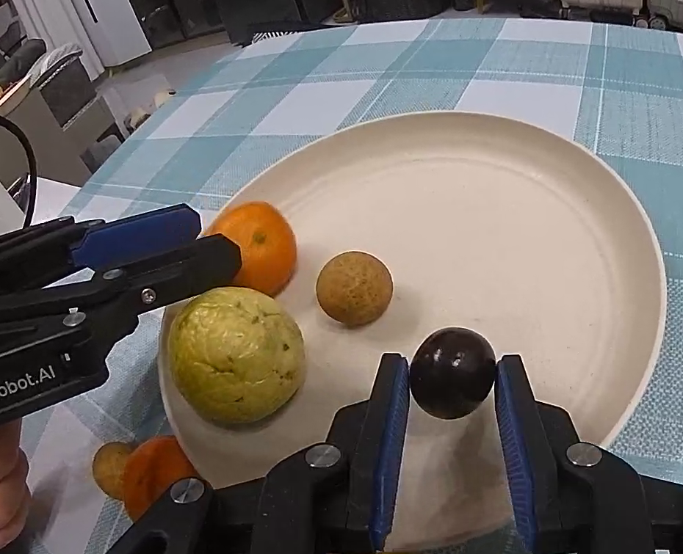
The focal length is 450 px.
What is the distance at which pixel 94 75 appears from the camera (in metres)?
2.894

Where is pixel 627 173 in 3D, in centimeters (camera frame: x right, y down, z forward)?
(14.2, -5.3, 19.0)

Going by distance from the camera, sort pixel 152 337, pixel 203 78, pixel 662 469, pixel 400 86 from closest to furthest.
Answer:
pixel 662 469 < pixel 152 337 < pixel 400 86 < pixel 203 78

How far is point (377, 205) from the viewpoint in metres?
0.224

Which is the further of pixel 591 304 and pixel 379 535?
pixel 591 304

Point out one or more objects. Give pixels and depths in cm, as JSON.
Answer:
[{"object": "small brown round fruit", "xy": [354, 288], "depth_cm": 17.0}, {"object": "yellow-green guava", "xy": [236, 356], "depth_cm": 15.1}, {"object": "dark round fruit", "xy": [453, 372], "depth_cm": 11.9}]

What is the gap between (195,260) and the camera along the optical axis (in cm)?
16.8

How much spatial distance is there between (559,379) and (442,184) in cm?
11.6

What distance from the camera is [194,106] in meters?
0.424

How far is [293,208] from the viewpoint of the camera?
0.239 m

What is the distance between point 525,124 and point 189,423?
197 millimetres

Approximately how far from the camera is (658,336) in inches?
4.31

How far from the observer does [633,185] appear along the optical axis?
0.185 metres

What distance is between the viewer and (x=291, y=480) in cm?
7.5

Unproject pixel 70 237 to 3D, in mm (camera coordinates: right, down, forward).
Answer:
(-131, -17, 187)

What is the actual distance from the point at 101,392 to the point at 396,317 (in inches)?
6.75

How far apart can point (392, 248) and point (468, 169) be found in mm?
58

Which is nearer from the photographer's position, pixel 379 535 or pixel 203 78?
pixel 379 535
